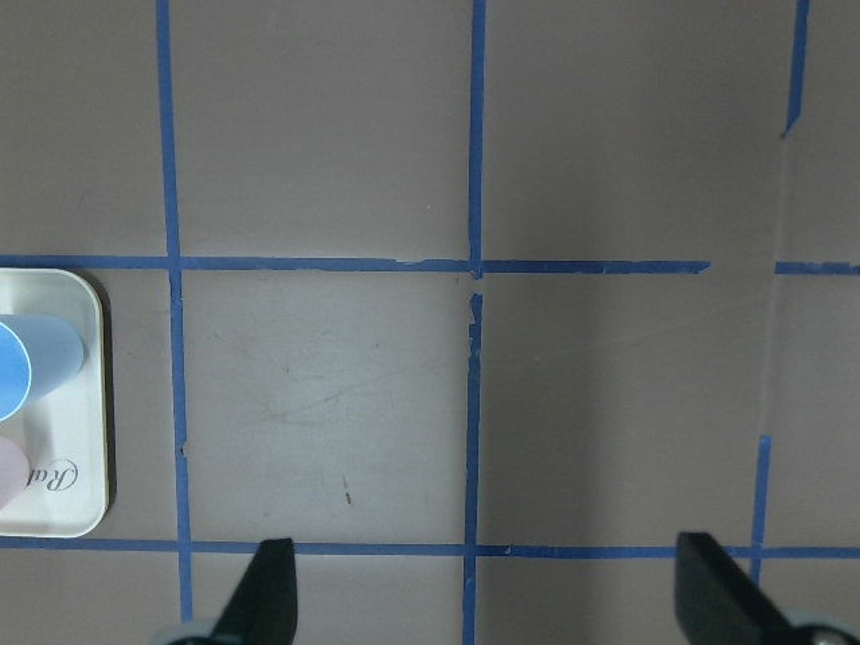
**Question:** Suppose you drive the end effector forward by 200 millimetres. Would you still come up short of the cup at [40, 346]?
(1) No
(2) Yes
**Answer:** 2

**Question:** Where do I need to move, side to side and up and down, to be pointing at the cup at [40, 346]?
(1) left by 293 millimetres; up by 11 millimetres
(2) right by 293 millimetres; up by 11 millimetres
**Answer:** 1

